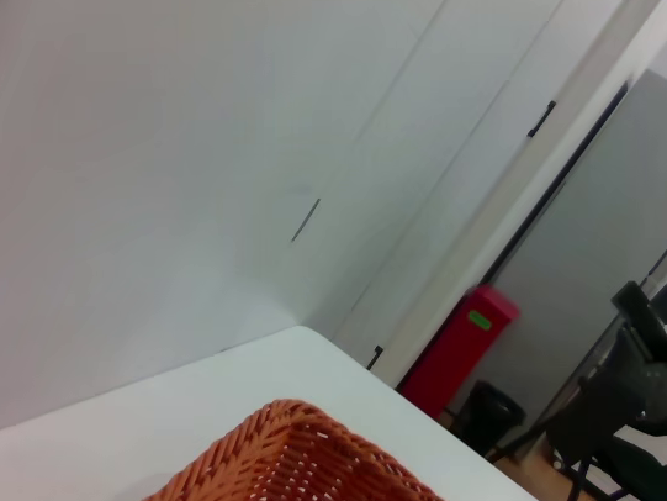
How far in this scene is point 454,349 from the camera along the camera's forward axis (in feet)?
7.558

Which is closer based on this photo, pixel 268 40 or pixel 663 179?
pixel 268 40

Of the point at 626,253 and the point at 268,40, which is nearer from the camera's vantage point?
the point at 268,40

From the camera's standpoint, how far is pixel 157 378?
20.85 inches

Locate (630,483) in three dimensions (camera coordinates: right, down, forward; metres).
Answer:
(0.766, 0.602, 1.983)

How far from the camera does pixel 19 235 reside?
0.305 m

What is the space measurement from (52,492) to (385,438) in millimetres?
361

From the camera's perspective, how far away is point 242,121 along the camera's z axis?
0.408m

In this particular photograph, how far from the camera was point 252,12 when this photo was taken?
353 millimetres

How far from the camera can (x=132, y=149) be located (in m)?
0.336

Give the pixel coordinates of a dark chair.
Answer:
[645,394]

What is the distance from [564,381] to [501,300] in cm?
43.0

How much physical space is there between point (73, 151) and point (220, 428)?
27.7 cm

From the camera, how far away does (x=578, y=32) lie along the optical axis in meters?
1.034

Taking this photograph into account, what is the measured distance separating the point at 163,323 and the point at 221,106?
171 mm

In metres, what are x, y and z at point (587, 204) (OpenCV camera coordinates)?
(0.813, -0.148, 2.465)

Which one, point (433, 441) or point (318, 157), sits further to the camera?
point (433, 441)

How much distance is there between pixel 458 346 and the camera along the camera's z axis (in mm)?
2299

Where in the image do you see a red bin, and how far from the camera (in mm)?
(460, 346), 2298 mm
